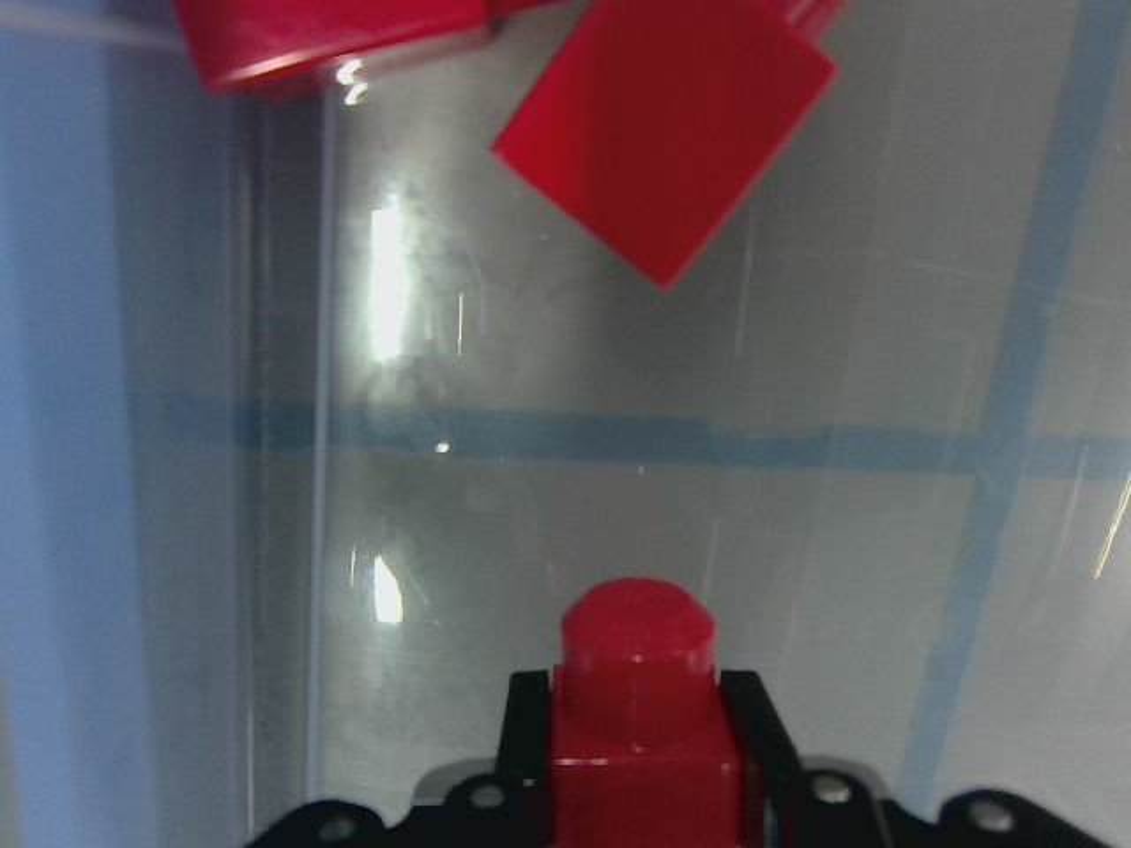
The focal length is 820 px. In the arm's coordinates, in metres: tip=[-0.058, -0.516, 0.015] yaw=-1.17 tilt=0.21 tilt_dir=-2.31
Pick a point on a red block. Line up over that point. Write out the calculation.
Red block: at (642, 742)
Spot straight below the gripper: (617, 656)
Error right in the picture: about -0.003 m
Error up in the picture: about 0.016 m, ignoring height (the point only appears below the landing spot because of the viewpoint)
Picture right, in the arm's axes = (cos(yaw), sin(yaw)) = (cos(-1.17), sin(-1.17)) = (0.390, -0.921)
Picture up, in the arm's axes = (-sin(yaw), cos(yaw)) = (0.921, 0.390)
Move = error right * picture right + error up * picture up = -0.003 * (0.390, -0.921) + 0.016 * (0.921, 0.390) = (0.014, 0.009) m
New position = tip + move = (-0.058, -0.516) + (0.014, 0.009) = (-0.044, -0.507) m
Length of the move = sqrt(0.014^2 + 0.009^2) = 0.017 m
Lined up before the move (within 0.02 m)? 0.017 < 0.02, so yes
